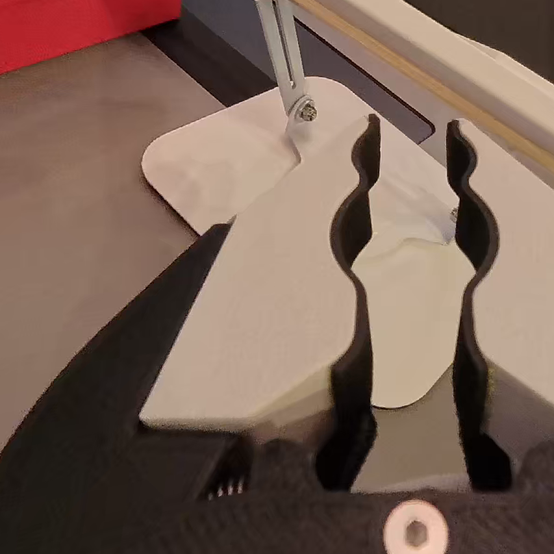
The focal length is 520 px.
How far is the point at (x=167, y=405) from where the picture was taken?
About 3 in from the camera.
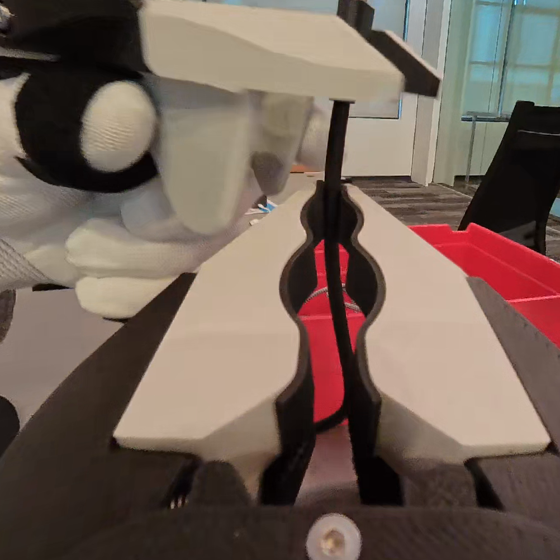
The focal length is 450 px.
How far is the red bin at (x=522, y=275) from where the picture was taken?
About 17 in from the camera.
